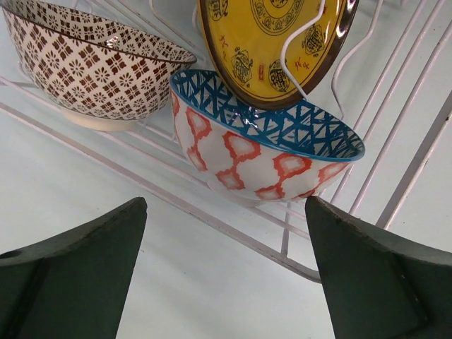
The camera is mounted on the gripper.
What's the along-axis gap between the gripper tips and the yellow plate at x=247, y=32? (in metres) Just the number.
0.093
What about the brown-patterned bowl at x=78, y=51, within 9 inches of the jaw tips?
Yes.
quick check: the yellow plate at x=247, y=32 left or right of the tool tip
right
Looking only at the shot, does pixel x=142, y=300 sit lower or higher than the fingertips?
Lower.
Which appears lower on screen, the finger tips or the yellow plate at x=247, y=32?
The finger tips.
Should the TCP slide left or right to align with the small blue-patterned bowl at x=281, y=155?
right
